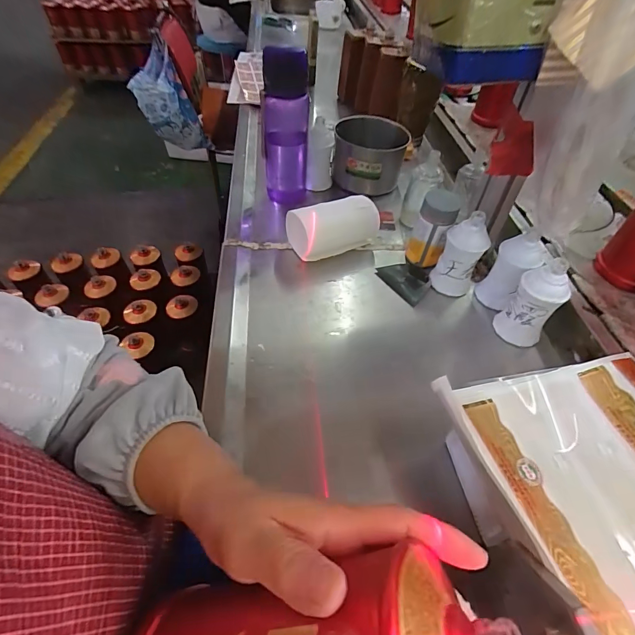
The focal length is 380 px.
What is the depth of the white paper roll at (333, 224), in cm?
59.1
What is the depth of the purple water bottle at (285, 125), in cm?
61.6
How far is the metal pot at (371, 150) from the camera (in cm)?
72.3
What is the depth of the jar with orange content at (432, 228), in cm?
55.1
